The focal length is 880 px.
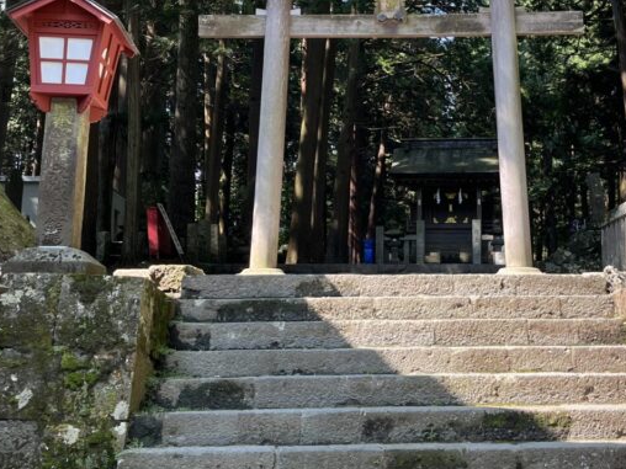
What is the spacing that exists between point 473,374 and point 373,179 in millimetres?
21008

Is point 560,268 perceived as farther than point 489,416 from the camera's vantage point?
Yes

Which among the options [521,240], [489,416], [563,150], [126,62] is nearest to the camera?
[489,416]

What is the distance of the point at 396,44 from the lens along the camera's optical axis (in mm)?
21482

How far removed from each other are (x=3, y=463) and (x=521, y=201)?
4.34 meters

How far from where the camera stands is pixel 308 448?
4.87 metres

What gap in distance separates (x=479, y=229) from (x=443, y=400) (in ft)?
42.1

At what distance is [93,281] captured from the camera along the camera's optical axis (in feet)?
17.5

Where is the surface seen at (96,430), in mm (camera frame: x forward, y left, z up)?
(5036, 1160, -1058)

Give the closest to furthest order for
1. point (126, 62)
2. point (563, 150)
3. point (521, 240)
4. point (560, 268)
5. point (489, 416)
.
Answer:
point (489, 416), point (521, 240), point (560, 268), point (126, 62), point (563, 150)

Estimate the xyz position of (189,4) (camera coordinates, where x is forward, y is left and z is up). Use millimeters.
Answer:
(15369, 2130, 4017)

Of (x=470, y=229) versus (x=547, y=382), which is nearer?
(x=547, y=382)

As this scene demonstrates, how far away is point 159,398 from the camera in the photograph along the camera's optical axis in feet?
17.7

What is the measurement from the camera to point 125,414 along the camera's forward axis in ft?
16.6

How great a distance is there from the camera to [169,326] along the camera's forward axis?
20.0 feet

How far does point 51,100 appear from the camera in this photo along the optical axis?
5741 mm

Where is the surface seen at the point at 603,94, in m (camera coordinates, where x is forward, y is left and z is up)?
(19.12, -6.57, 3.18)

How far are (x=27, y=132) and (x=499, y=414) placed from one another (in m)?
25.6

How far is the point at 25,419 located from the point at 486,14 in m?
4.96

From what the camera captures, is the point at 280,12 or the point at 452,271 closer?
the point at 280,12

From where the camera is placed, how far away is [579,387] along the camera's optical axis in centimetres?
527

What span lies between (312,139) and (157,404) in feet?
36.0

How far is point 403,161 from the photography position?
19285mm
